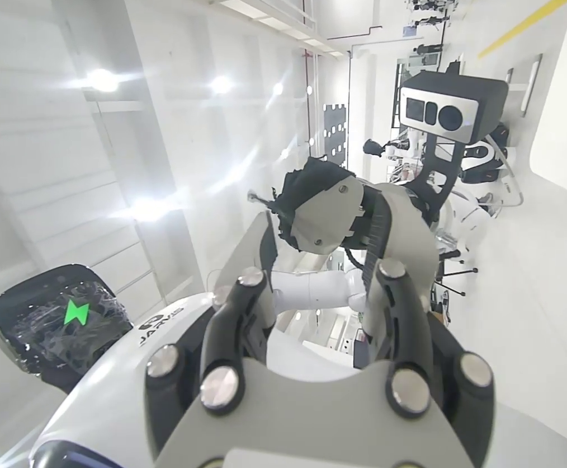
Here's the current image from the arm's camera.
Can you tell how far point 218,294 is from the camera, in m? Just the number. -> 0.097
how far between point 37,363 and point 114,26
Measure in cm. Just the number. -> 525.4
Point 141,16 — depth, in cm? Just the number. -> 396.5
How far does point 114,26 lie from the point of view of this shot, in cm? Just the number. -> 390.9
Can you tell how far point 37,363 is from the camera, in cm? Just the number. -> 50.1
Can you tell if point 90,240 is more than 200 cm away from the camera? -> yes
